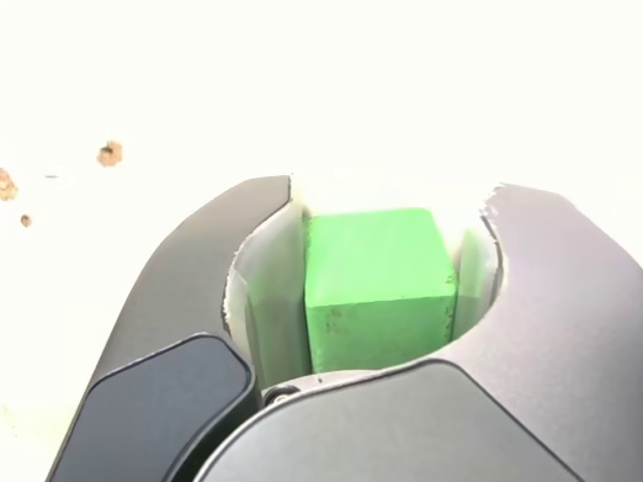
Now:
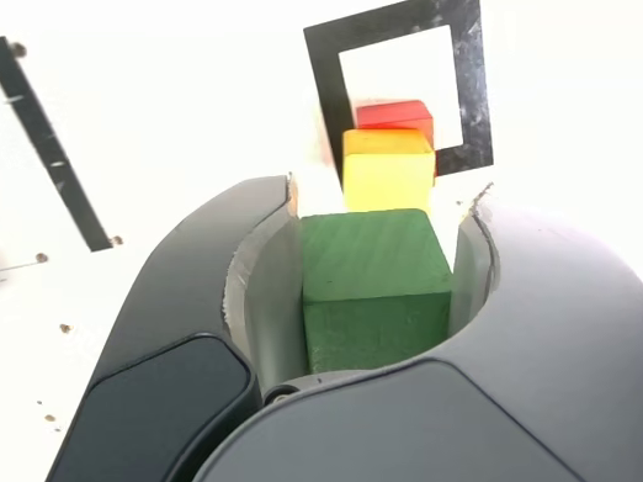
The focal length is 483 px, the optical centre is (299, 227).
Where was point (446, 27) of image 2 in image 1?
out of view
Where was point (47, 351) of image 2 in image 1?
out of view
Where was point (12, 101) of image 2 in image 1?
out of view
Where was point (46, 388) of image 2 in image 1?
out of view
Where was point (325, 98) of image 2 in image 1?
out of view
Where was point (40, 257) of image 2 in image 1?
out of view
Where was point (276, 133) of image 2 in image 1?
out of view
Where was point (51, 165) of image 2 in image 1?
out of view
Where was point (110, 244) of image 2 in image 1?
out of view
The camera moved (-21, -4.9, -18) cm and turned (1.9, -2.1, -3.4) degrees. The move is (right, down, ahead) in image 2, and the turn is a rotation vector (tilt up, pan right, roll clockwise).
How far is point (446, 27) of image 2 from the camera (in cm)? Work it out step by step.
In image 1: out of view, so can't triangulate
Estimated depth ≈ 26.3 cm
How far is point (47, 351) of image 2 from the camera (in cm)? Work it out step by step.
In image 1: out of view, so can't triangulate
Estimated depth ≈ 40.7 cm
